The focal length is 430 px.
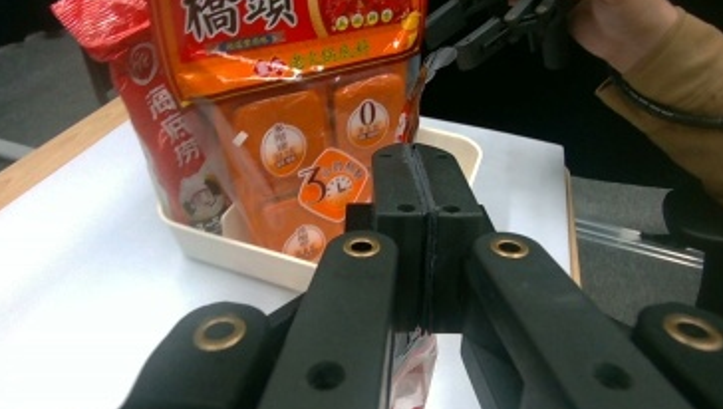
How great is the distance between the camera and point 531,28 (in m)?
0.32

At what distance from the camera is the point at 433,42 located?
36.3 cm

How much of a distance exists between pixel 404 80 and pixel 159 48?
16.7 centimetres

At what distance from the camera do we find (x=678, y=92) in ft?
1.19

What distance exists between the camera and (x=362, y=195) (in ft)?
1.14

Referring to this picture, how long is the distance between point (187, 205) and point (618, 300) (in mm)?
1264

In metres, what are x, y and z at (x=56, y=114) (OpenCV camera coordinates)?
(-1.197, -0.356, 1.738)

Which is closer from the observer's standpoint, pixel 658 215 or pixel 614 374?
pixel 614 374

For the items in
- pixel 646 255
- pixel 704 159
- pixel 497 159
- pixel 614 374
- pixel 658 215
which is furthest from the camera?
pixel 658 215

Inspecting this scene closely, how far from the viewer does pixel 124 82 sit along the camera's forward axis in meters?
0.26

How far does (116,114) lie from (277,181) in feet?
1.25

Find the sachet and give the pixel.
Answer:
(410,374)

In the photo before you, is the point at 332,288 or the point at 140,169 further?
the point at 140,169

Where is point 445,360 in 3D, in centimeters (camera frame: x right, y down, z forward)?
(6.1, 11.3, 30.9)

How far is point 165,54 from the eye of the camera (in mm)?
240

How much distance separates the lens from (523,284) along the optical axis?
6.7 centimetres

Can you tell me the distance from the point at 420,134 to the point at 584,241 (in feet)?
4.02

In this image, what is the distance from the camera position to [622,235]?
1.39 m
